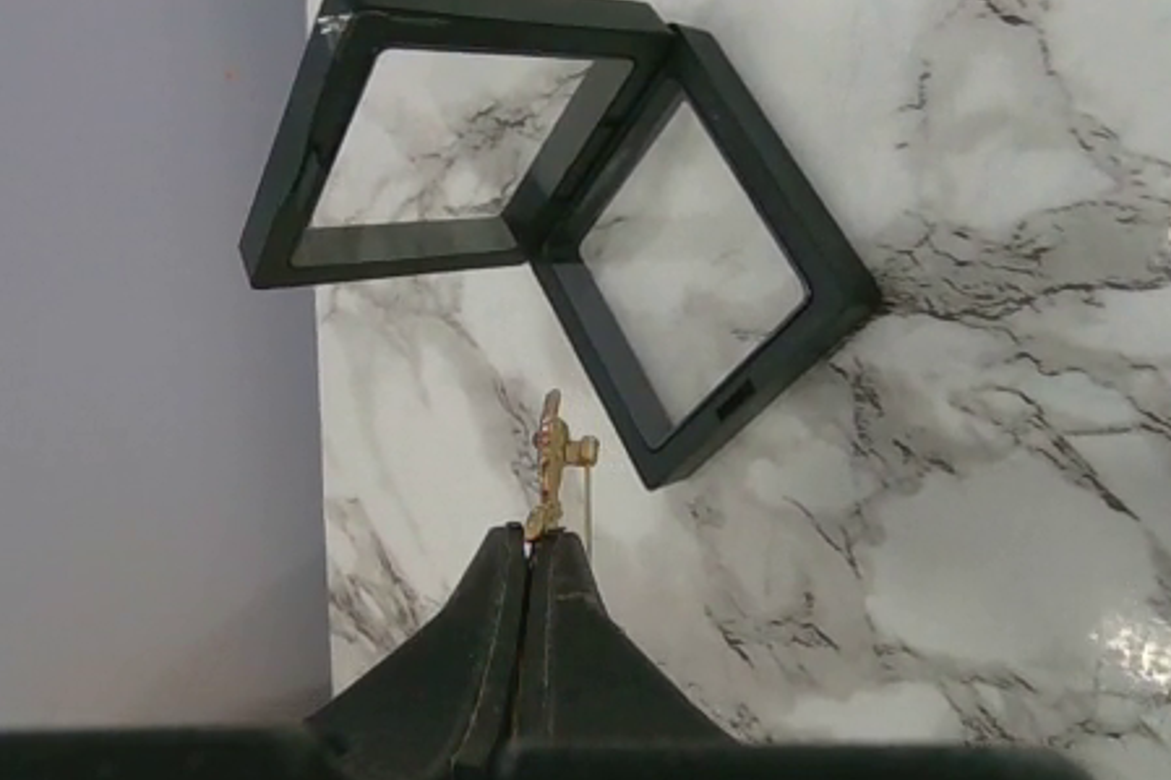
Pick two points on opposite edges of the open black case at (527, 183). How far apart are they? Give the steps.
Physical size ≈ 10.5 cm
Opposite edges: (297, 67), (840, 341)
Apparent size = √((840 - 297)² + (341 - 67)²) = 608 px
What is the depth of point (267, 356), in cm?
39.5
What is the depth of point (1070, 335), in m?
0.158
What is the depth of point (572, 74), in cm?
23.9
